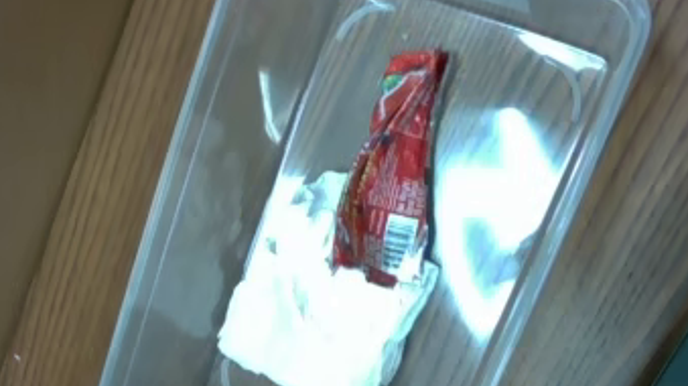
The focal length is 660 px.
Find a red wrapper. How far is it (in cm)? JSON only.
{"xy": [380, 240], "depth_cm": 35.6}
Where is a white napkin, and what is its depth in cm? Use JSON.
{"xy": [317, 328], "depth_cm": 39.0}
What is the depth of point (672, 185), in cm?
33.3
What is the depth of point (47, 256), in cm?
49.8
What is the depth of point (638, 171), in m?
0.338
